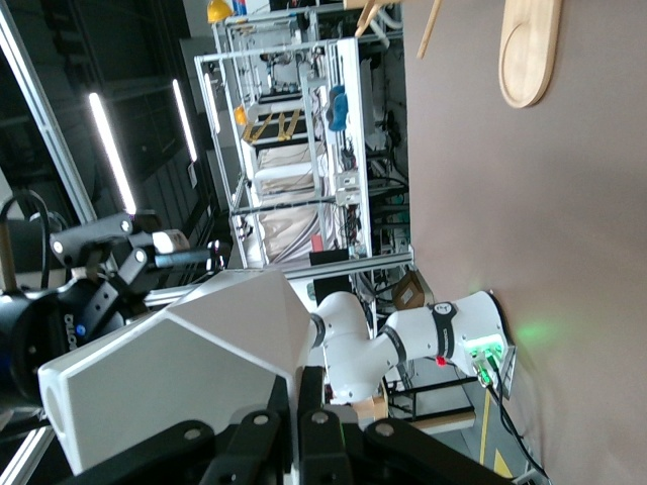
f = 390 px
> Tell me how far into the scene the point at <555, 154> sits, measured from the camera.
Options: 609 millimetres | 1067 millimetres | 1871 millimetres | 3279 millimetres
609 millimetres
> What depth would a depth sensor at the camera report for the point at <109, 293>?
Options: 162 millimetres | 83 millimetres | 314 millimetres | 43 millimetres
314 millimetres
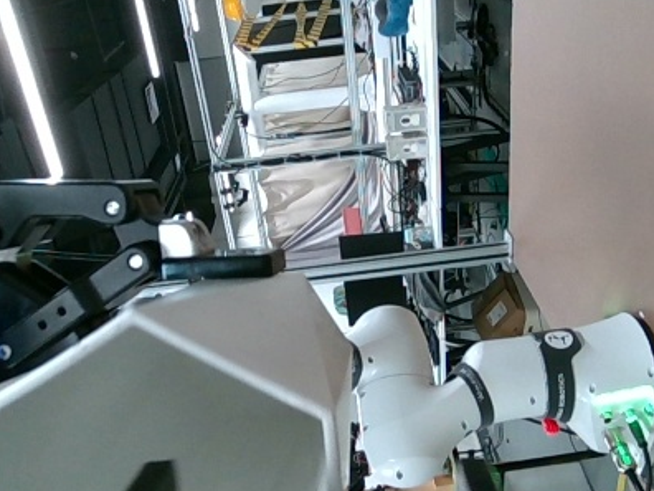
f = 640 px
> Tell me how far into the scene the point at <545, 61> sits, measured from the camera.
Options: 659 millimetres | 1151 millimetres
1151 millimetres
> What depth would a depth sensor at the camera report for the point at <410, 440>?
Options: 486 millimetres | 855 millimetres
855 millimetres
